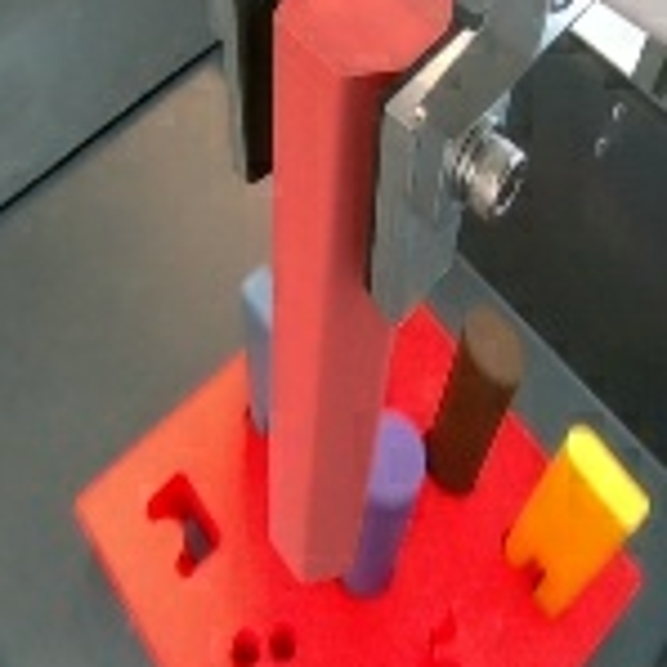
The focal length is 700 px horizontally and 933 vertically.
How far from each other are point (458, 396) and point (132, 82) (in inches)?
14.61

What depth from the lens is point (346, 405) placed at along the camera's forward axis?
0.184 meters

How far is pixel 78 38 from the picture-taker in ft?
1.820

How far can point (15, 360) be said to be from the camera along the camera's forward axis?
482mm

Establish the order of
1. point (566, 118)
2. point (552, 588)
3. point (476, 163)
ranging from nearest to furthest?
1. point (476, 163)
2. point (552, 588)
3. point (566, 118)

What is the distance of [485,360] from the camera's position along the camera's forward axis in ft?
1.083

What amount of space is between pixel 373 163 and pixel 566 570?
0.270 meters

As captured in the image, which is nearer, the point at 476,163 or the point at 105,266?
the point at 476,163

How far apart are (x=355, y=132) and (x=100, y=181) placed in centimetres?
47.0

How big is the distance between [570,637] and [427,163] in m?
0.322

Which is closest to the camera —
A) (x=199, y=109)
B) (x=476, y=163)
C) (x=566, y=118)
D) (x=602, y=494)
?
(x=476, y=163)

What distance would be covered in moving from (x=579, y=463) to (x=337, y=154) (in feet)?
0.734

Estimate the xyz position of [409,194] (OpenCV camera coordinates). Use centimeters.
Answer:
(1.3, -1.8, 12.4)

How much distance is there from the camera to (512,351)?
0.332 metres

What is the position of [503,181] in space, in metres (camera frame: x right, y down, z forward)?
(0.028, -0.019, 0.115)

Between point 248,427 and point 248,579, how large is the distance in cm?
7.0

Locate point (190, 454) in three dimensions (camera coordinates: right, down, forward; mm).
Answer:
(-85, 54, 409)

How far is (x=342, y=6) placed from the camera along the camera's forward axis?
0.424 feet

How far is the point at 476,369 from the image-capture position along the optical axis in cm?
33.2

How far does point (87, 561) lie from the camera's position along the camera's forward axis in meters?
0.429

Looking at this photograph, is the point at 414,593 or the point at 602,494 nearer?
the point at 602,494

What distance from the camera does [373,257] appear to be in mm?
144
